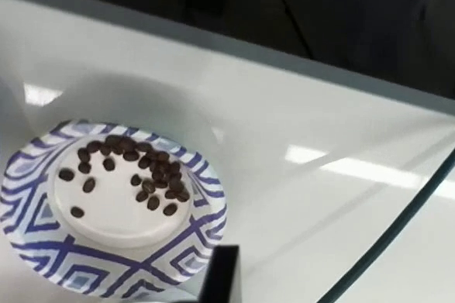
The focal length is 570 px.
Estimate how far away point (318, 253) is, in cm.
47.3
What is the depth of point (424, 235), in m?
0.479
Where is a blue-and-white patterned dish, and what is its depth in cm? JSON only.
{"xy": [94, 270], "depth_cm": 43.0}
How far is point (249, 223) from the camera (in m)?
0.448
